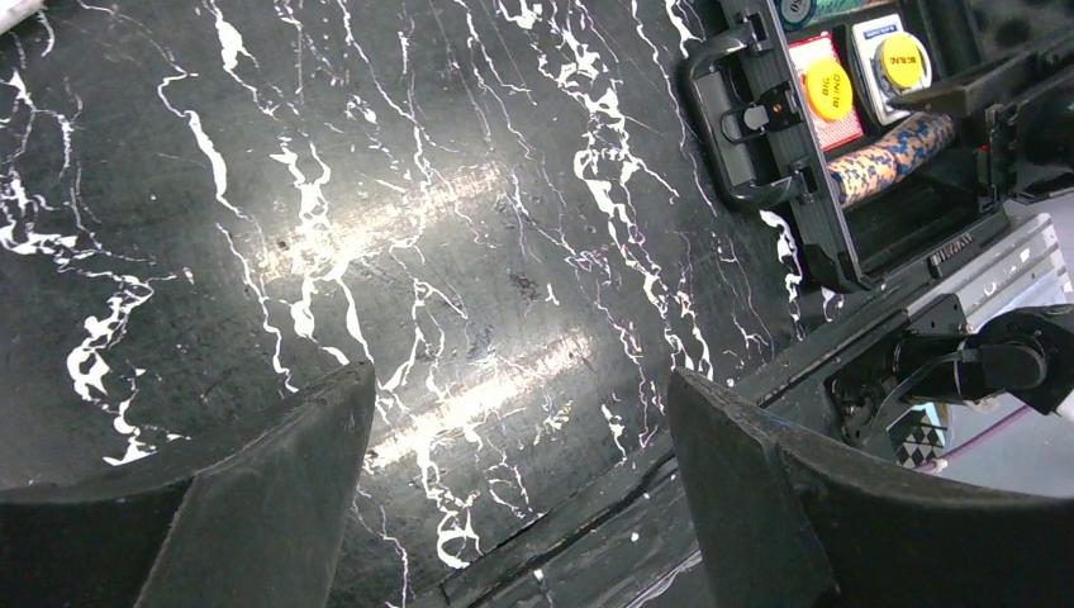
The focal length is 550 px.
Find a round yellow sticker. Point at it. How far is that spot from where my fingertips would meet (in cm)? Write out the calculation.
Where the fingertips would meet: pixel (518, 374), depth ≈ 14.9 cm
Round yellow sticker: pixel (830, 91), depth ≈ 43.3 cm
Ahead = object depth − fingertip depth = 43.3 − 14.9 = 28.4 cm
Right of the fingertips ≈ 24.5 cm
Down from the fingertips ≈ -19.2 cm
Distance = √(ahead² + right² + down²) = √(28.4² + 24.5² + (-19.2)²) = 42.1 cm
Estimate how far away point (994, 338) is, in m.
0.411
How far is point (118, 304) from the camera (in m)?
0.283
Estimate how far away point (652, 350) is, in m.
0.409
